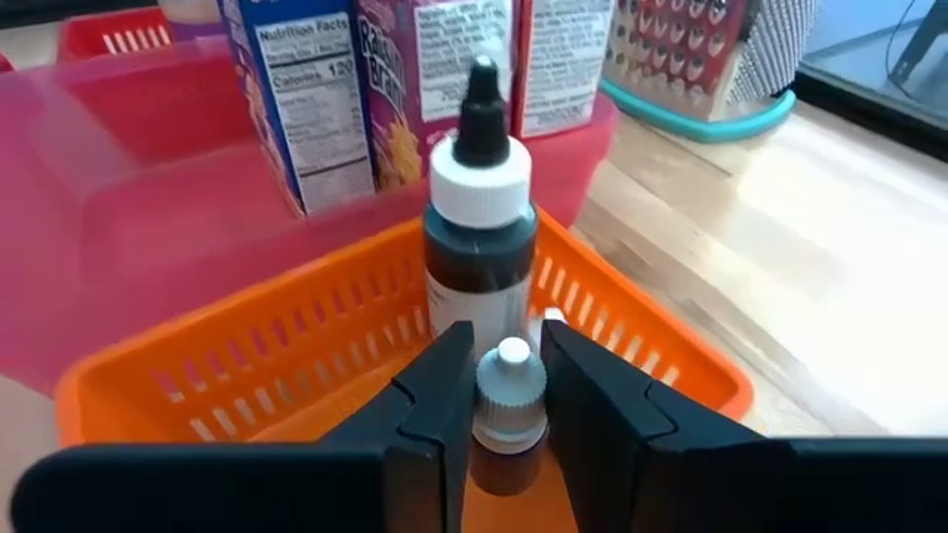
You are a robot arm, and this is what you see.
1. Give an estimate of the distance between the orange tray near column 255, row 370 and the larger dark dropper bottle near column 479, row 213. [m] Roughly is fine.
0.09m
